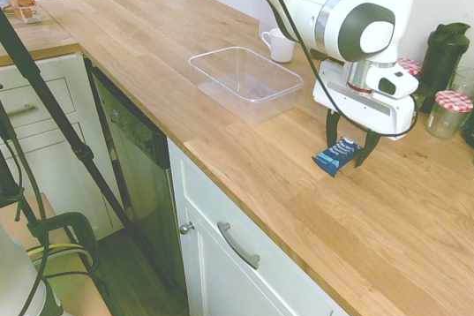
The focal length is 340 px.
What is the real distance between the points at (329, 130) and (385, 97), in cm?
15.9
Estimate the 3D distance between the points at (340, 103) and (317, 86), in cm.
6.2
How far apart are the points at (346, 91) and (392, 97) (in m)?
0.099
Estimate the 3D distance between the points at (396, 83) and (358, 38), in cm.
12.3
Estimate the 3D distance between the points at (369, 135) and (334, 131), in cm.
8.7
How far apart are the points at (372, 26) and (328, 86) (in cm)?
19.9
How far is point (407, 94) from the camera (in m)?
0.558
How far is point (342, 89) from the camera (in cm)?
64.3
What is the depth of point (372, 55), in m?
0.504
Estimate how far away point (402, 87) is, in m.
0.548
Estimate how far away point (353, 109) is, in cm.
63.6
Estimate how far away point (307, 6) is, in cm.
50.7
